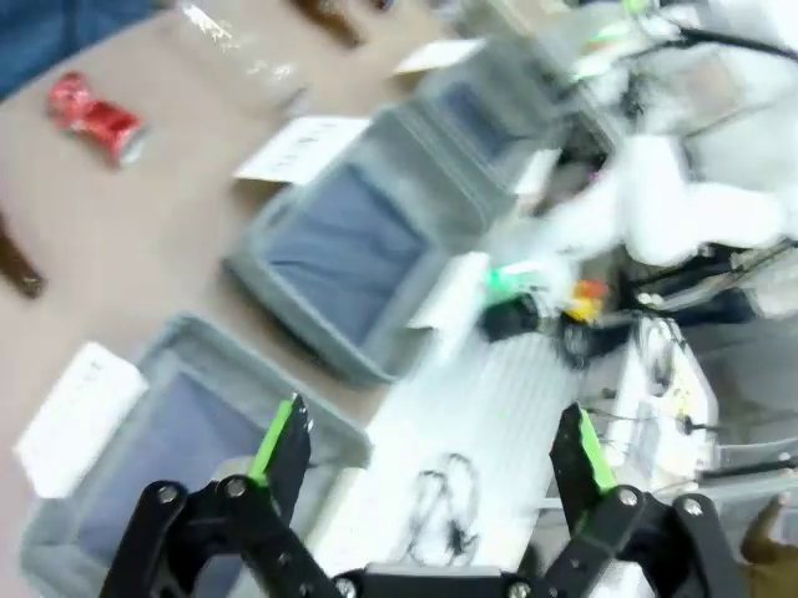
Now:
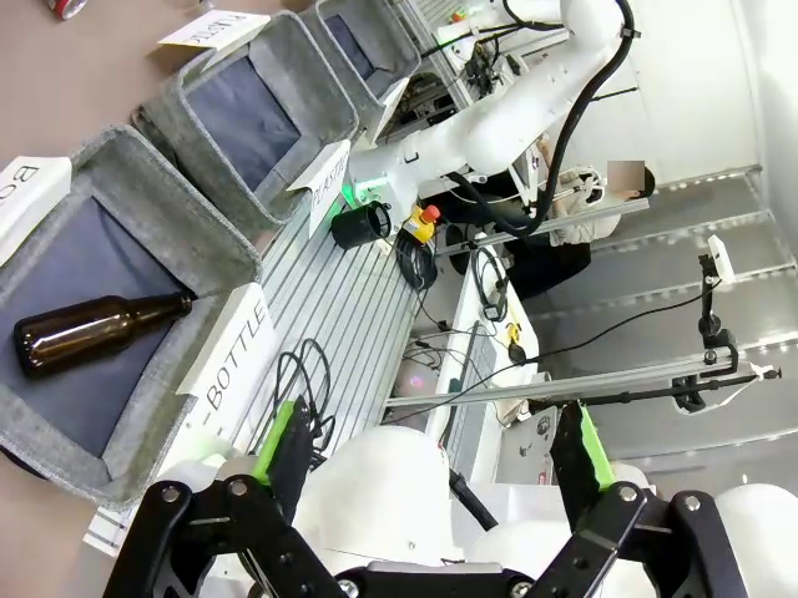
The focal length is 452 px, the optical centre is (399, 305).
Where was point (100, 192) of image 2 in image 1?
[189, 366]
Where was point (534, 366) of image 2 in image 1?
[702, 434]
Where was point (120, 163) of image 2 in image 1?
[201, 342]
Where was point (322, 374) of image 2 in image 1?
[469, 488]
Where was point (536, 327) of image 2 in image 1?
[706, 367]
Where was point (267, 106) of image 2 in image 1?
[381, 218]
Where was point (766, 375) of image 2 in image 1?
out of view
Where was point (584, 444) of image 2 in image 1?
on the gripper
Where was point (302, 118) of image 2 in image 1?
[425, 226]
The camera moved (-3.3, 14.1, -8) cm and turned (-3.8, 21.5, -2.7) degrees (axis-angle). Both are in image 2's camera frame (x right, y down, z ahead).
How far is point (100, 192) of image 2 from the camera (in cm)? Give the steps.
Match in image 1: (189, 366)
Lens distortion: too large to triangulate
Estimated depth ≈ 39.1 cm
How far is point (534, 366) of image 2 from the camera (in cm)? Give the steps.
Match in image 1: (702, 434)
Lens distortion: too large to triangulate
Estimated depth ≈ 156.0 cm
